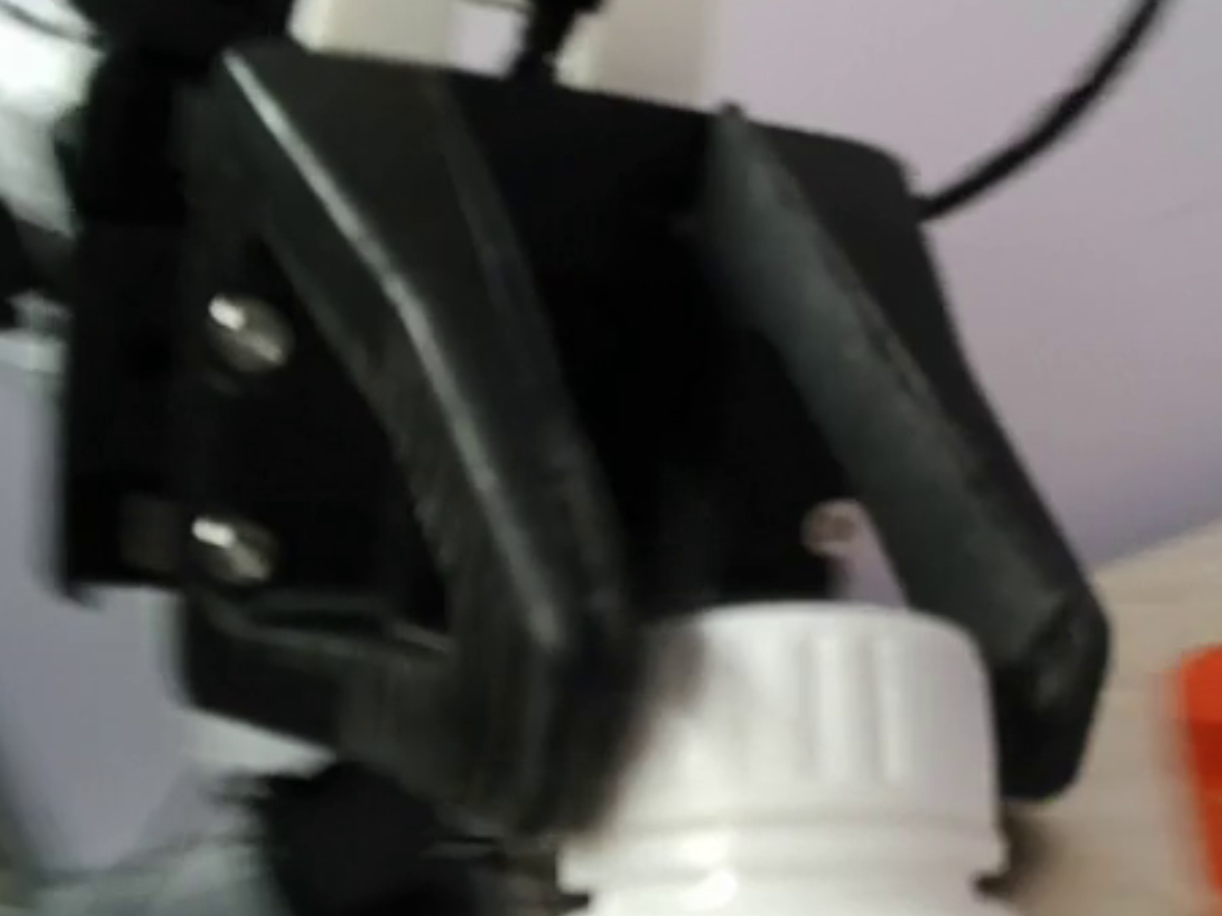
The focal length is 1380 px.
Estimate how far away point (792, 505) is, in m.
0.14
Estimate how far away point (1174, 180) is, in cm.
79.5
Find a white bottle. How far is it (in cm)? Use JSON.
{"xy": [795, 846], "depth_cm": 7.4}
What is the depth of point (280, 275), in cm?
11.4
